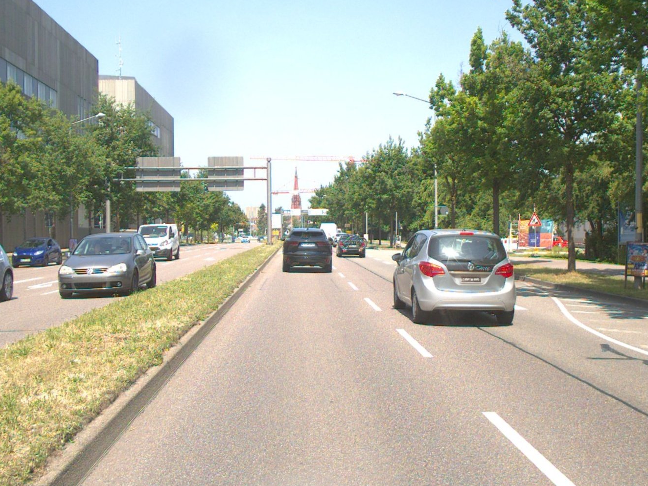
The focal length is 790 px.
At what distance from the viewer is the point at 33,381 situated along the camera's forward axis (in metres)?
6.57

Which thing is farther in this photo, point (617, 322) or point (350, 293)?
point (350, 293)

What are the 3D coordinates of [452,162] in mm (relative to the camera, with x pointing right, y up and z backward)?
(7564, 4532, -46542)

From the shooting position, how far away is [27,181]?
5298cm

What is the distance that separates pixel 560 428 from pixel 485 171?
31.8 m

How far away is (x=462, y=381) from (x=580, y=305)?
32.1ft

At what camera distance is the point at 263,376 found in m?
8.39

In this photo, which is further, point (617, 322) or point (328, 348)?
point (617, 322)

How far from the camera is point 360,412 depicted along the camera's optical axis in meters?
6.90

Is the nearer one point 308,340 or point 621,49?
point 308,340

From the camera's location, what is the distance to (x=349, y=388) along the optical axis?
25.6 ft

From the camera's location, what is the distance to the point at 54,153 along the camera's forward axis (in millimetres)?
53401

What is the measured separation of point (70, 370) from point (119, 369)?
0.44 metres

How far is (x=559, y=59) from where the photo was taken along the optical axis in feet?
88.0

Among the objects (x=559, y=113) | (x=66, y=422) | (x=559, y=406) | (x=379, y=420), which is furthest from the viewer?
(x=559, y=113)

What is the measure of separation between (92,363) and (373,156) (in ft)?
223

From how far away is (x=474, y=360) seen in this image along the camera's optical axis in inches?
377

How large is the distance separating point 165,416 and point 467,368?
3.76 m

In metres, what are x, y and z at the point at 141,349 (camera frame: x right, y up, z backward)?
(-1.98, -1.10, -8.59)

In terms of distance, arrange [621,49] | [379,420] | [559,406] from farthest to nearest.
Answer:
[621,49] > [559,406] > [379,420]

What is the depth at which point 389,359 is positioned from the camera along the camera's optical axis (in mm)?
9607

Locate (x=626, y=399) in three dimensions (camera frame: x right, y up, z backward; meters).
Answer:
(2.86, -1.40, -7.48)

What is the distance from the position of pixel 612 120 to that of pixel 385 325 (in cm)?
1411
